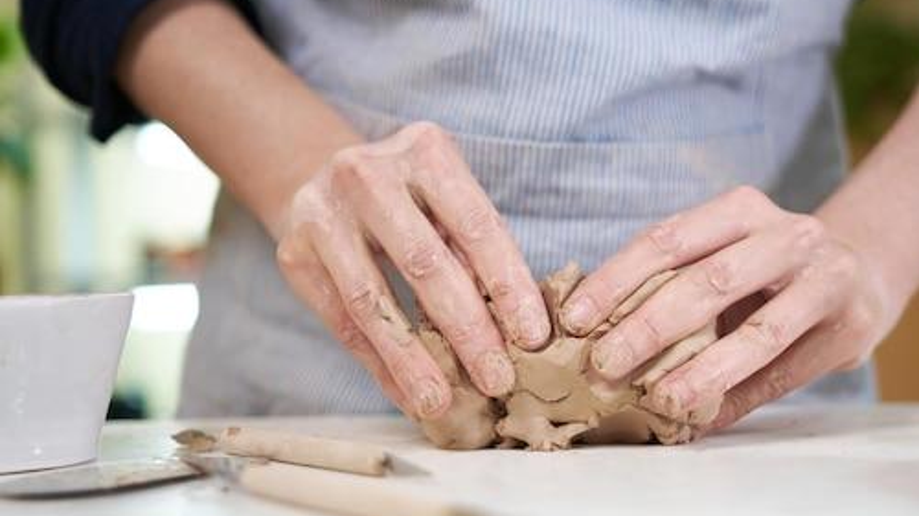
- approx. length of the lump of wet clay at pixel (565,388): 14.5 centimetres
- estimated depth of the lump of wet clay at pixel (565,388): 101.2 centimetres
